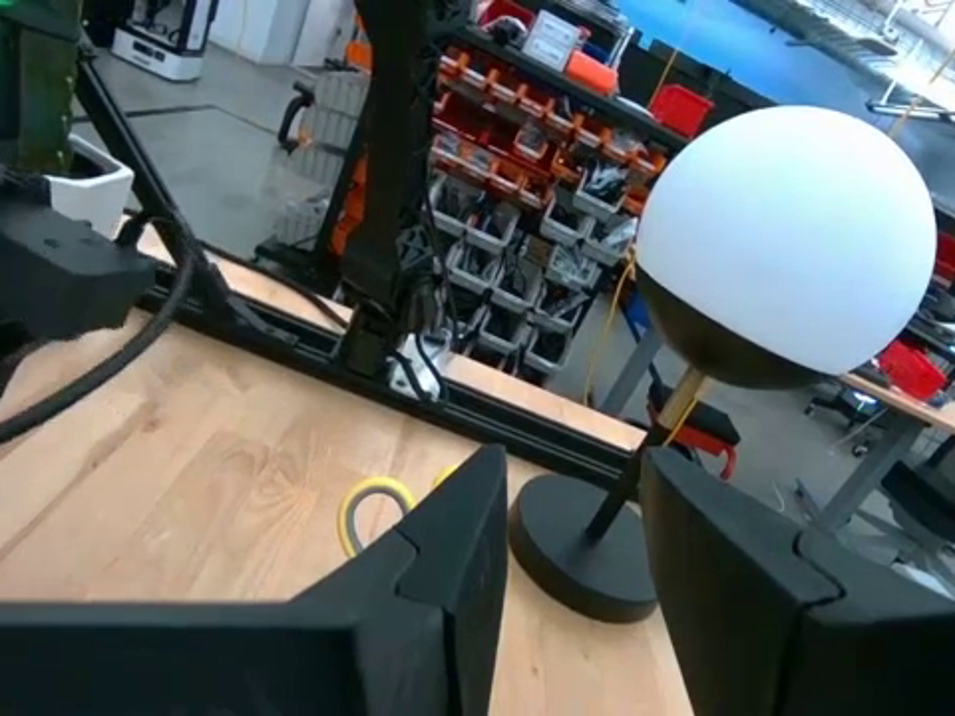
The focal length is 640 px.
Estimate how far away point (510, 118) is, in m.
2.118
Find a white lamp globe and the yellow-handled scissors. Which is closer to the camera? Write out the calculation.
White lamp globe: pixel (786, 231), depth ≈ 39.7 cm
Yellow-handled scissors: pixel (379, 486), depth ≈ 53.1 cm
Compare the depths: 39.7 < 53.1
Answer: white lamp globe
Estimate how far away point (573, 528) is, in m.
0.552
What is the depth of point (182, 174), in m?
3.252
